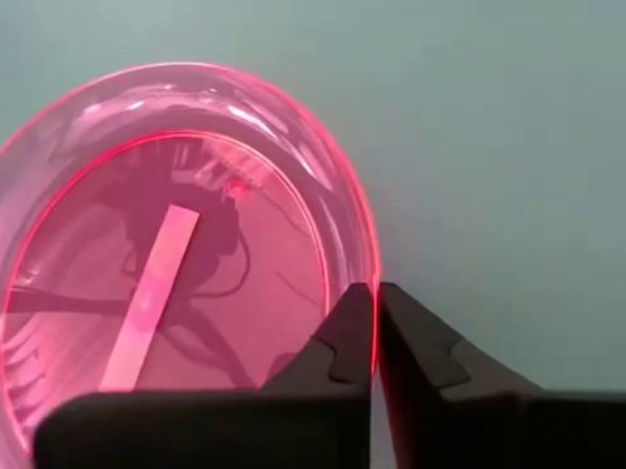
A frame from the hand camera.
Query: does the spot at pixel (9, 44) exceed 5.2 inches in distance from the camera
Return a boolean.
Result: true
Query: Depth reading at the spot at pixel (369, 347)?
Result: approximately 2.7 inches
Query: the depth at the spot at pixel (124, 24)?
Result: approximately 7.2 inches
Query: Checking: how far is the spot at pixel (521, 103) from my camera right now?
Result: approximately 4.8 inches
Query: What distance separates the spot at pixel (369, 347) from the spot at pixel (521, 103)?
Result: approximately 3.7 inches
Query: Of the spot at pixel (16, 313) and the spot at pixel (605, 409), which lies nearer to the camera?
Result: the spot at pixel (605, 409)
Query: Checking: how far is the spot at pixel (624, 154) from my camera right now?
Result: approximately 4.3 inches
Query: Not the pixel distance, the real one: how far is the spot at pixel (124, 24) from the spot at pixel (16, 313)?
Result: approximately 4.9 inches
